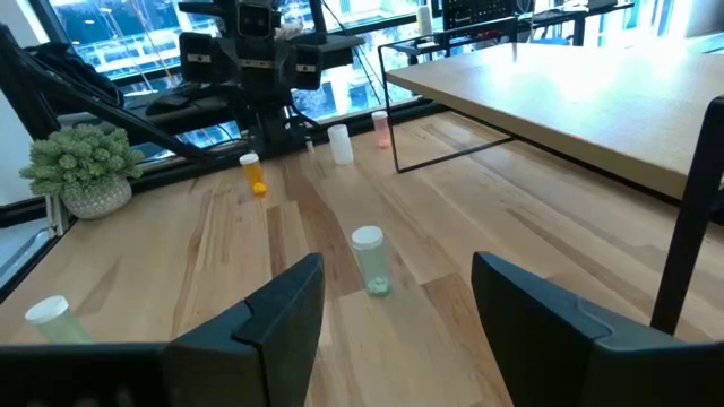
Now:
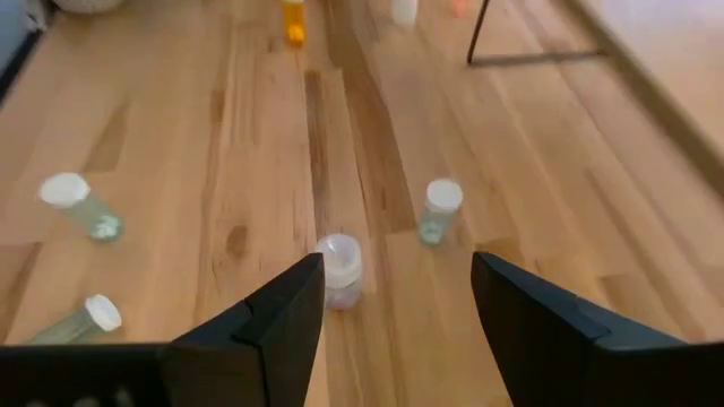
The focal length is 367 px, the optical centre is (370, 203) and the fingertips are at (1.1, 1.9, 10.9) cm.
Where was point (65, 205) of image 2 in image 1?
[43, 319]
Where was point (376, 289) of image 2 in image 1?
[331, 342]
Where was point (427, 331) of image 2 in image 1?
[382, 364]
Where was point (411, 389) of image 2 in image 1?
out of view
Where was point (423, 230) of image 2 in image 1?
[371, 284]
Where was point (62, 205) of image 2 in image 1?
[41, 319]
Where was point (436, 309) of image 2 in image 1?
[389, 343]
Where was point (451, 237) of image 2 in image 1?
[398, 285]
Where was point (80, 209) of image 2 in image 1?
[56, 324]
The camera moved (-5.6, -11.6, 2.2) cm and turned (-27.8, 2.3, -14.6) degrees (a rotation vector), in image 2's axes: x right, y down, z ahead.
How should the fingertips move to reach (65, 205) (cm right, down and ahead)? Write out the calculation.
Same point in image 1: (43, 319)
Lens distortion: small
With the camera's turn undone = (43, 319) rotated by (27.8, -2.3, 14.6) degrees = (11, 46)
Parallax in y = 46 − 205 = -159 px
Pixels from centre = 46 − 203 = -157 px
Depth = (focal length × move down − pixels from centre × move ahead) / parallax = (367 × (-11.6) − (-157) × 2.2) / (-159) = (-4257.2 − (-345.4)) / (-159) = -3911.8 / (-159) = 24.6 cm
Right of the camera ≈ -20.8 cm
Down from the camera ≈ 0.1 cm
From the fingertips = (right, down, depth) − fingertips = (-20.8, 0.1, 24.6) − (1.1, 1.9, 10.9) = (-21.9, -1.8, 13.7) cm
Between the fingers? no
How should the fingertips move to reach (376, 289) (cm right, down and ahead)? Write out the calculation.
Same point in image 1: (331, 342)
Lens distortion: small
With the camera's turn undone = (331, 342) rotated by (27.8, -2.3, 14.6) degrees = (308, 144)
Parallax in y = 144 − 289 = -145 px
Pixels from centre = 144 − 203 = -59 px
Depth = (focal length × move down − pixels from centre × move ahead) / parallax = (367 × (-11.6) − (-59) × 2.2) / (-145) = (-4257.2 − (-129.8)) / (-145) = -4127.4 / (-145) = 28.5 cm
Right of the camera = (x − centre x) × depth / focal length = (376 − 370) × 28.5 / 367 = 0.5 cm
Down from the camera = (y − centre y) × depth / focal length = (289 − 203) × 28.5 / 367 = 6.7 cm
From the fingertips = (right, down, depth) − fingertips = (0.5, 6.7, 28.5) − (1.1, 1.9, 10.9) = (-0.6, 4.8, 17.6) cm
Between the fingers? no
